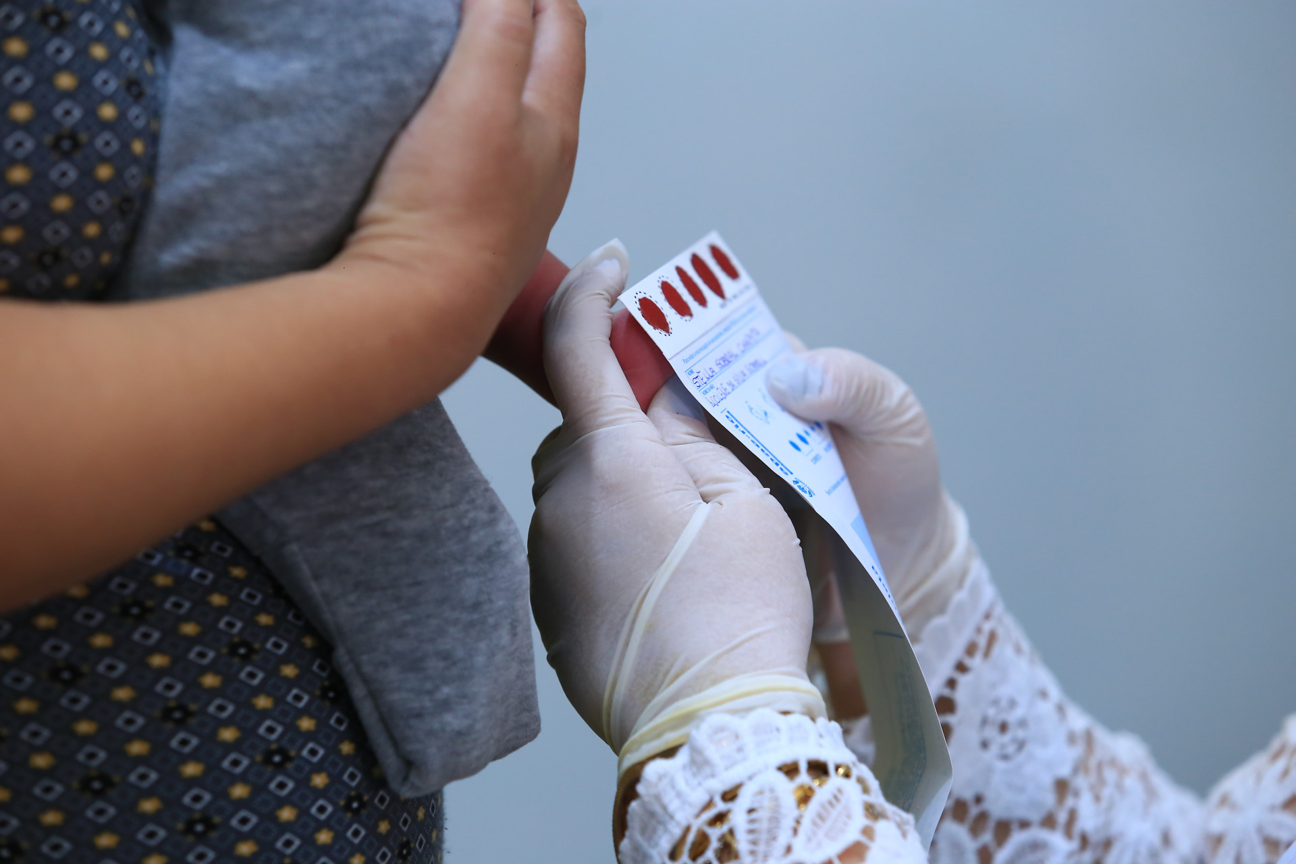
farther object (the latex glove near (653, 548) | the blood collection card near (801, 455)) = blood collection card
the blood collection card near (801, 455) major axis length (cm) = 21.1
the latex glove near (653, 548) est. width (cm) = 7.9
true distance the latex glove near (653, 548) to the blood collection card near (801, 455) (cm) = 7.7
